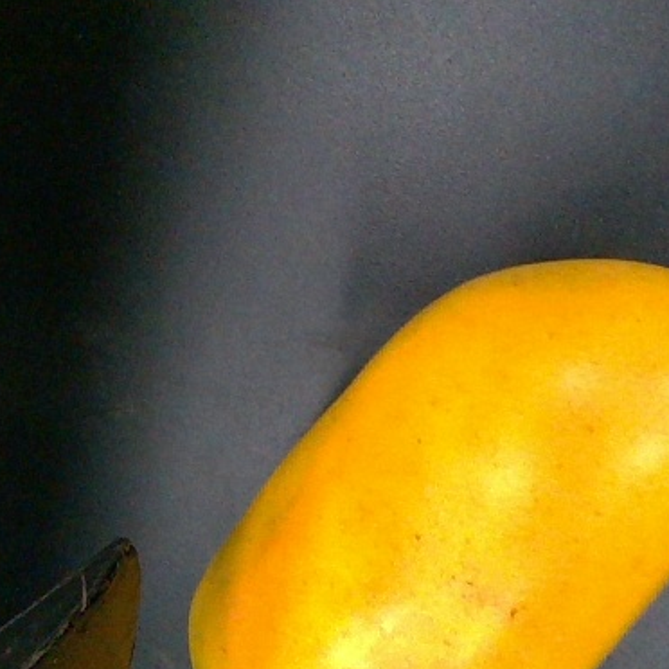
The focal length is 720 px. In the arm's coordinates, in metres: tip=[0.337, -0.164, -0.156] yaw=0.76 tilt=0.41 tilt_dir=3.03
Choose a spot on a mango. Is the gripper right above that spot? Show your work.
Mango: at (504, 515)
Spot straight below the gripper: (430, 570)
Offset right in the image ≈ 0.010 m
Offset up in the image ≈ 0.009 m
Image right, in the arm's axes = (cos(yaw), sin(yaw)) = (cos(0.76), sin(0.76)) = (0.725, 0.689)
Image up, in the arm's axes = (-sin(yaw), cos(yaw)) = (-0.689, 0.725)
Move = offset right · image right + offset up · image up = 0.010 · (0.725, 0.689) + 0.009 · (-0.689, 0.725) = (0.001, 0.013) m
Goal = tip + move = (0.337, -0.164) + (0.001, 0.013) = (0.338, -0.151) m
Length of the move = √(0.001² + 0.013²) = 0.013 m
Lined up (within 0.02 m)? 0.013 < 0.02, so yes
